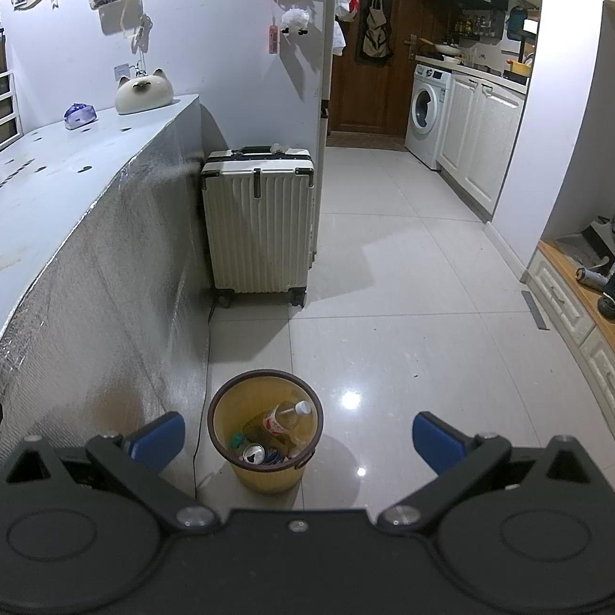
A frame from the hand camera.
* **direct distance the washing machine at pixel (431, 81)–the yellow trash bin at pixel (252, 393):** 264.5 cm
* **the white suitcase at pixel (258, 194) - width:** 34.2 cm
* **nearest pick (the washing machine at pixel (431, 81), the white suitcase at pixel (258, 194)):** the white suitcase
